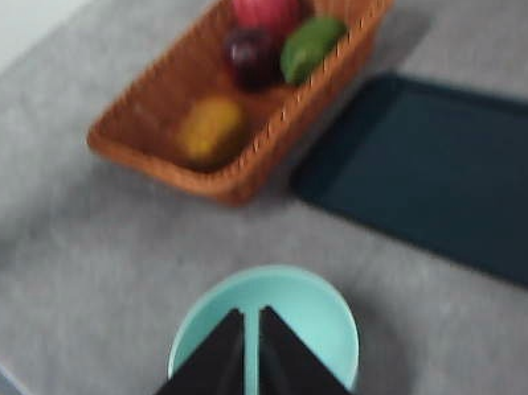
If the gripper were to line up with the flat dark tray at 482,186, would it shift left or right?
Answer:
right
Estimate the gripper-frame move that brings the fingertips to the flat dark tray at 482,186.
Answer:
176 mm right, then 93 mm down, then 316 mm forward
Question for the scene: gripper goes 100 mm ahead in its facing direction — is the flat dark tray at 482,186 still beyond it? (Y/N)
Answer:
Y
